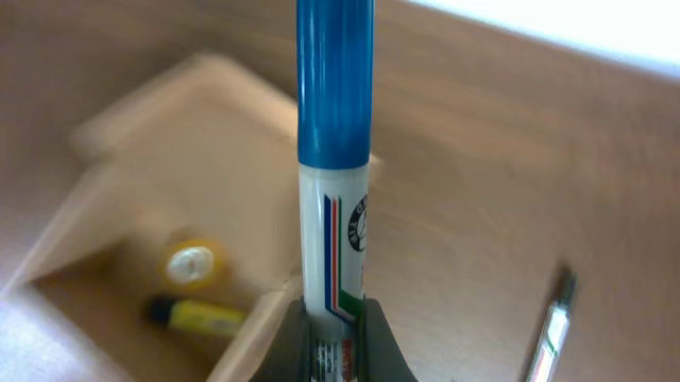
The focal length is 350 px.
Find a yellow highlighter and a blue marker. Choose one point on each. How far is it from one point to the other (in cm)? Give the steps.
Yellow highlighter: at (181, 313), depth ≈ 36.5 cm
Blue marker: at (334, 20), depth ≈ 6.0 cm
Gap in the image plane ≈ 23.1 cm
Depth gap = 36.5 − 6.0 = 30.5 cm
Total distance = √(gap in the image plane² + depth gap²) = √(23.1² + 30.5²) = 38.3 cm
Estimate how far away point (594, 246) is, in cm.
34.3
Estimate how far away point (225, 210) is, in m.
0.382
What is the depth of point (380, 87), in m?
0.380
